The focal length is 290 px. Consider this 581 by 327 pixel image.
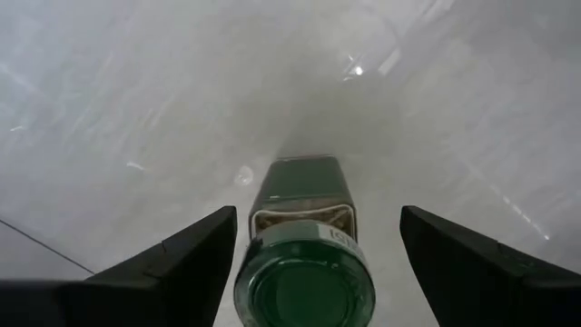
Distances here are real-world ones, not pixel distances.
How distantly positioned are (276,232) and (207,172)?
0.337 ft

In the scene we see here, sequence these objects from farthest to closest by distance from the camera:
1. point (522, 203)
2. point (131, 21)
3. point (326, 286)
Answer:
point (522, 203)
point (131, 21)
point (326, 286)

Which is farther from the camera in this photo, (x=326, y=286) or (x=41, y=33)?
(x=41, y=33)

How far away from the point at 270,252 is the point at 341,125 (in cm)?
10.4

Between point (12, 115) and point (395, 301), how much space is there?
27.5 cm

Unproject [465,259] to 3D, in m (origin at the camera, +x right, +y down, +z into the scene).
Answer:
(0.043, 0.023, 0.072)

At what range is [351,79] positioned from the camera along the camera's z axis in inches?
6.46

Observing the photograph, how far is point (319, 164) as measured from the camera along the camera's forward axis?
16.3 cm

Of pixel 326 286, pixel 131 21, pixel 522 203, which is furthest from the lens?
pixel 522 203

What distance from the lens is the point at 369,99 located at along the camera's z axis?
0.547ft

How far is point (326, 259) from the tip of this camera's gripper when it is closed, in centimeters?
2.6

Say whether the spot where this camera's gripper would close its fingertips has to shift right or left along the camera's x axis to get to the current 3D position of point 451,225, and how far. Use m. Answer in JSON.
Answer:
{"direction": "right", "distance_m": 0.037}

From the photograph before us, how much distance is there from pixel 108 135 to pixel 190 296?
149mm

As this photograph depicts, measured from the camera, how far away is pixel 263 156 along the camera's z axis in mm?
178

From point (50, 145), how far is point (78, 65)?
5.5cm

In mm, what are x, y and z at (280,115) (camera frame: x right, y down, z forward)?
(-8, -29, 171)

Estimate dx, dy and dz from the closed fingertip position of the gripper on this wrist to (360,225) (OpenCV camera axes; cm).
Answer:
(3.4, 1.9, 8.0)

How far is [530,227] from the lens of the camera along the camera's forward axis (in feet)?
0.605

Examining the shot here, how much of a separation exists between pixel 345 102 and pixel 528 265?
122 mm

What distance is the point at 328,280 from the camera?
0.085 m

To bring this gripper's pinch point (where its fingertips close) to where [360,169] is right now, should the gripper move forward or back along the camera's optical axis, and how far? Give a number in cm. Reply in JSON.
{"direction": "forward", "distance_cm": 6.9}

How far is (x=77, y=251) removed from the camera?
204mm

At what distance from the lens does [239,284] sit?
0.089 metres

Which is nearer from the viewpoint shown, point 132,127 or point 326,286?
point 326,286

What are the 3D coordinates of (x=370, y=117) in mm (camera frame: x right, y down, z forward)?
(45, -28, 169)

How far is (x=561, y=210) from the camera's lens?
0.592 feet
